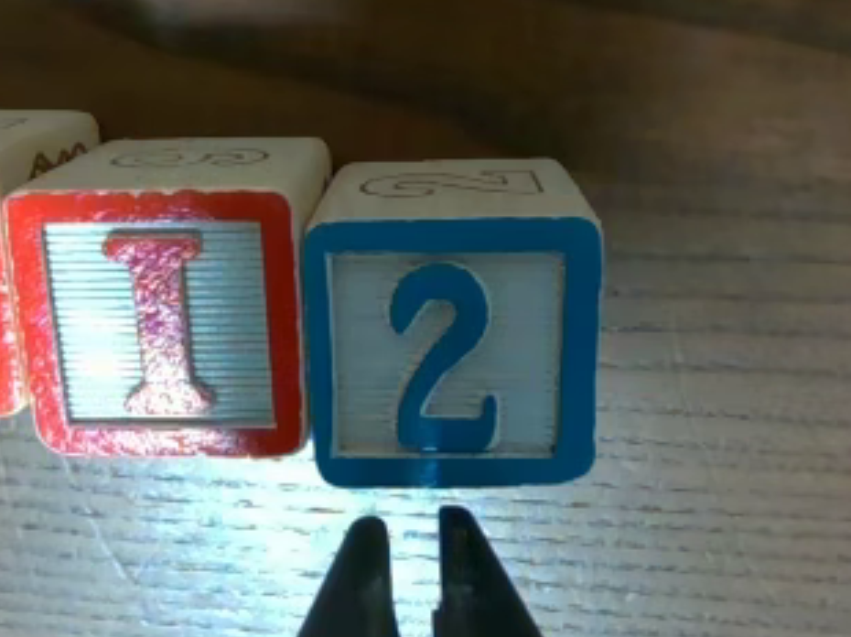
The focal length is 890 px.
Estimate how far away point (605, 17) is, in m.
0.109
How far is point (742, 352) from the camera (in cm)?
12.1
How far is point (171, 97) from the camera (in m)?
0.115
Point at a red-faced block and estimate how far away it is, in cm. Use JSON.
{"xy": [157, 229], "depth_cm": 8.9}
